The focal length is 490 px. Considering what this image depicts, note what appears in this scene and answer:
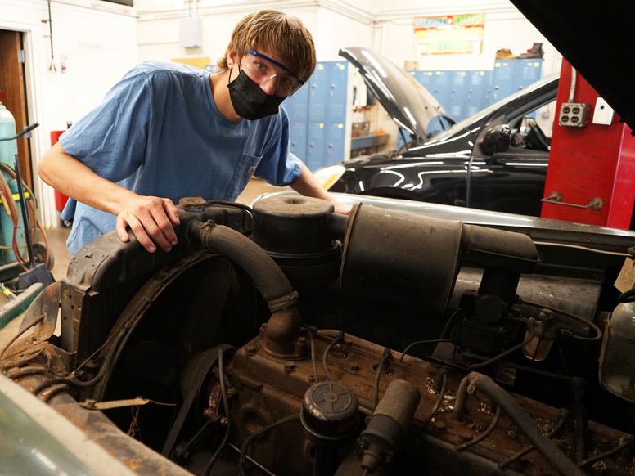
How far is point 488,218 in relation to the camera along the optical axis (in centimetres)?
171

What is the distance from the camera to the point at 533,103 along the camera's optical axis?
136 inches

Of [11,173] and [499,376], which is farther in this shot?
[11,173]

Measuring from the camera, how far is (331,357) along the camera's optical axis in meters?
1.19

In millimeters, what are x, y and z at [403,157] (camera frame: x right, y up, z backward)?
(639, 603, -3686)

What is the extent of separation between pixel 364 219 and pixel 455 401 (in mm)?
447

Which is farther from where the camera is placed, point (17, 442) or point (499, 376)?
point (499, 376)

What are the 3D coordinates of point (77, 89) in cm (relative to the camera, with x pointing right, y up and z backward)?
(-260, 161, -535)

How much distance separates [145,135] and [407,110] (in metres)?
2.53

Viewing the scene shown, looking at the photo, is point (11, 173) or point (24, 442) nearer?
point (24, 442)

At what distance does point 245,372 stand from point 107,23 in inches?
218

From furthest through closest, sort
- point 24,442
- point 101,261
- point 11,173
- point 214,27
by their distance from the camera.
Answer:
point 214,27, point 11,173, point 101,261, point 24,442

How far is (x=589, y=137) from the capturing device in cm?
272

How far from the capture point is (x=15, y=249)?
345 centimetres

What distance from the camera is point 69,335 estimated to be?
108cm

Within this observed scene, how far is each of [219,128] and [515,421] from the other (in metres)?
1.20

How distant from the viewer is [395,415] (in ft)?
2.82

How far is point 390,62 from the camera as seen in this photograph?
151 inches

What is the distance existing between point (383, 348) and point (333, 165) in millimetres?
2902

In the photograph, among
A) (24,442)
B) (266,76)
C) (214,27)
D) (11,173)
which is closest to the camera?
(24,442)

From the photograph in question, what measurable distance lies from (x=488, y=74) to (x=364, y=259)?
7.79m

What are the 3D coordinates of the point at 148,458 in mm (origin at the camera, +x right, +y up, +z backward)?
(-258, -337, -756)

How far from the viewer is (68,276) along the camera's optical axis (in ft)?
3.54
